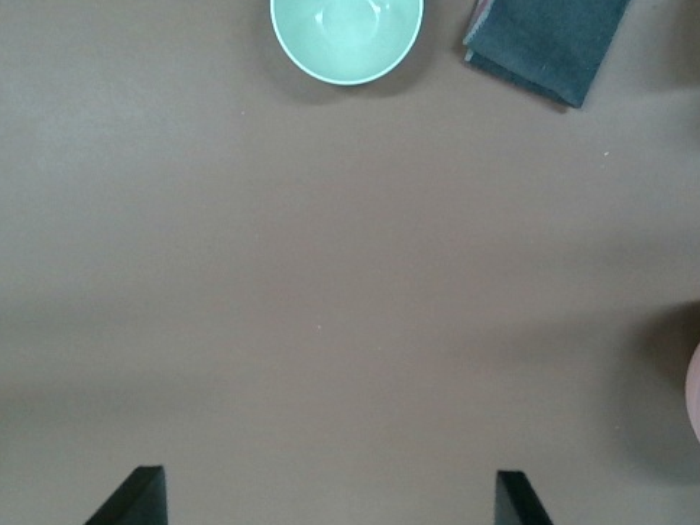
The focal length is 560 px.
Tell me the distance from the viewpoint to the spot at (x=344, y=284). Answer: Approximately 53.5 centimeters.
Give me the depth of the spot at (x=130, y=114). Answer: Maybe 51.4 centimeters.
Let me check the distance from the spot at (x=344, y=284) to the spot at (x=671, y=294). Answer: Best guess: 31.3 centimeters.
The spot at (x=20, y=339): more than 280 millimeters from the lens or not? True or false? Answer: true
